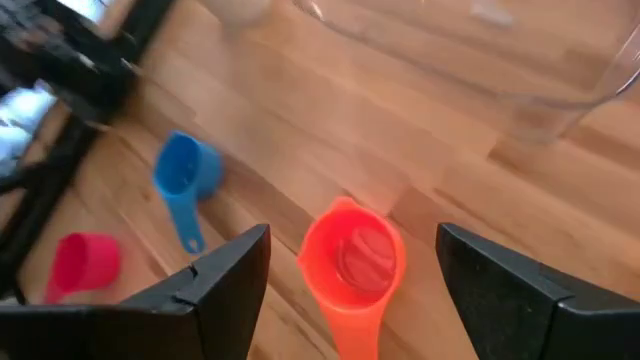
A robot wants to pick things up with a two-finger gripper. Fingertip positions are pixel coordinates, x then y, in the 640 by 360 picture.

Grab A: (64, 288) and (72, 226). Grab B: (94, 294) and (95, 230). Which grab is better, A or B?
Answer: B

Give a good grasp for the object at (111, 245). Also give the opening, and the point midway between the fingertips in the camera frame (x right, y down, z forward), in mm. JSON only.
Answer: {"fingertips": [[91, 295], [98, 229]], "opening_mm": 90, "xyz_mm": [-325, 113, 452]}

